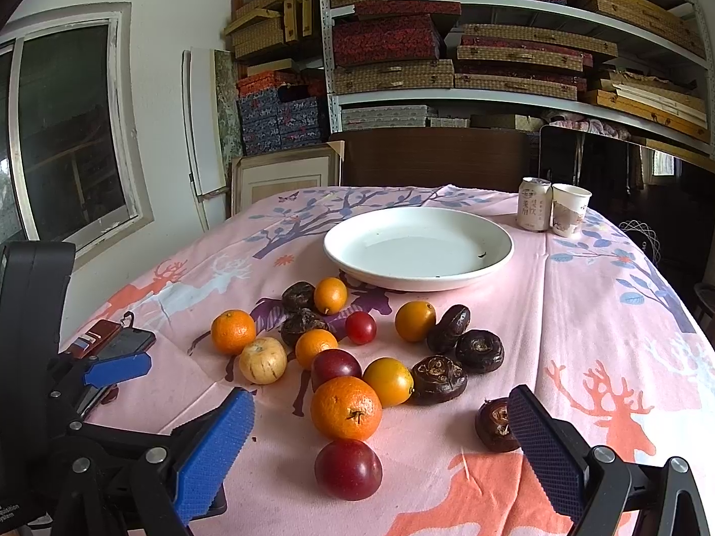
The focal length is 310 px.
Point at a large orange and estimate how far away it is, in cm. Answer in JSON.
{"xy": [344, 409], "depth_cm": 17.7}
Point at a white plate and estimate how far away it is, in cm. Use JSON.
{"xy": [409, 249], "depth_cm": 44.5}
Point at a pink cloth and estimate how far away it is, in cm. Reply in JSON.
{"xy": [460, 528], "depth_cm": 13.8}
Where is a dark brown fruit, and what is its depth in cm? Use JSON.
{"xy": [479, 350], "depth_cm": 24.3}
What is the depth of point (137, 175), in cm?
100.8
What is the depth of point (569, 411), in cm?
19.6
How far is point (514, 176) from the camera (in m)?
1.133
